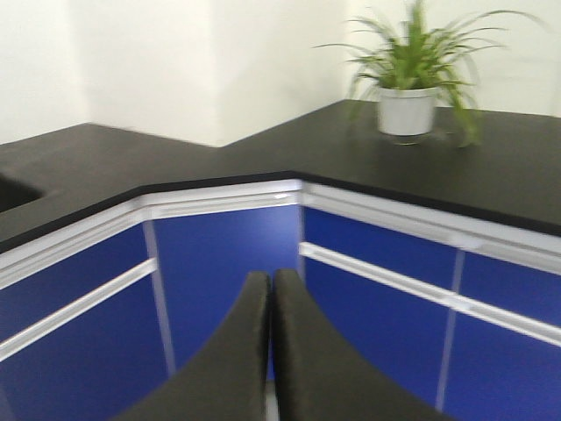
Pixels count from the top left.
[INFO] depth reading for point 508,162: 94.7 cm
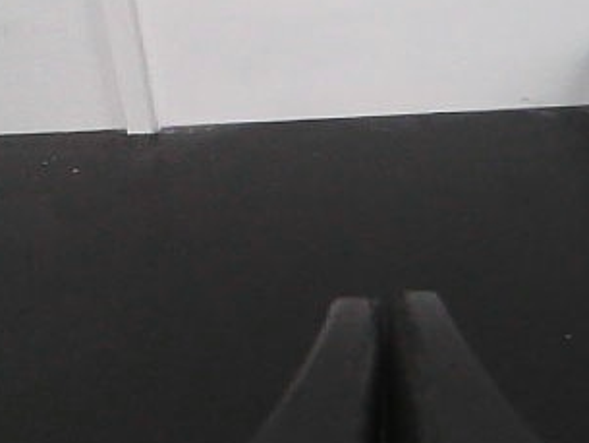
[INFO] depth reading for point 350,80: 86.6 cm
